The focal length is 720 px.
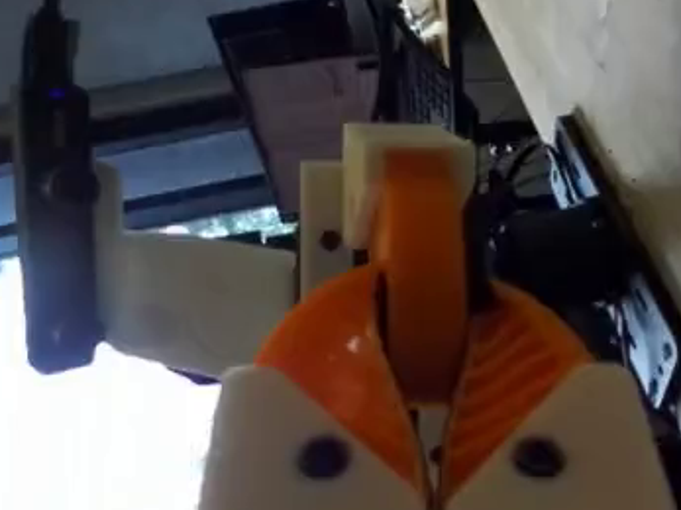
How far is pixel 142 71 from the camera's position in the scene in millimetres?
3601

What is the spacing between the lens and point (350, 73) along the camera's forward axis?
1.267 meters

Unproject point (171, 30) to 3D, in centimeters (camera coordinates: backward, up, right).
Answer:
(-351.9, 106.0, -78.5)

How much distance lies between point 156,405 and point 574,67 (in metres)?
2.939

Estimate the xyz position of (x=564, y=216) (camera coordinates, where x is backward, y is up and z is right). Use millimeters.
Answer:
(-452, 25, 144)

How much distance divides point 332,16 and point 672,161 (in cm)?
179.9

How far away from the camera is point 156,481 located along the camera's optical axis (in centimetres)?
297.7

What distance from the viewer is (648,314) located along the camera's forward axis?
39.4 centimetres

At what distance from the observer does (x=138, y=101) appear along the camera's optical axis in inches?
143.51

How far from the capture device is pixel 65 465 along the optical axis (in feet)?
9.907

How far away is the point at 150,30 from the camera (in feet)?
11.544

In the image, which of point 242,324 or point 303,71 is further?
point 303,71

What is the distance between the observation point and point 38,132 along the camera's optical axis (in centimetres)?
31.9

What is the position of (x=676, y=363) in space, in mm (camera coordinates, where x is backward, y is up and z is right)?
(-371, -59, 181)

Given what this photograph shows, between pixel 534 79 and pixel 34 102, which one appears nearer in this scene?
pixel 34 102

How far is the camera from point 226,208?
3596mm

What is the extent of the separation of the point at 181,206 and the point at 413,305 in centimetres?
353.9

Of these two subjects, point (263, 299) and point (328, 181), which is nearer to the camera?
point (328, 181)

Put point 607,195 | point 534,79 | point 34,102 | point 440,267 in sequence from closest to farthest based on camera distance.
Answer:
1. point 440,267
2. point 34,102
3. point 607,195
4. point 534,79

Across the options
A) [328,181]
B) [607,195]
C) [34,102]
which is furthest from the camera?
[607,195]

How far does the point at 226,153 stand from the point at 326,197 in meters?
3.463

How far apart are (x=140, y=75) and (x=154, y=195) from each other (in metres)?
0.577

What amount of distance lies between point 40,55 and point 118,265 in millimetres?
93
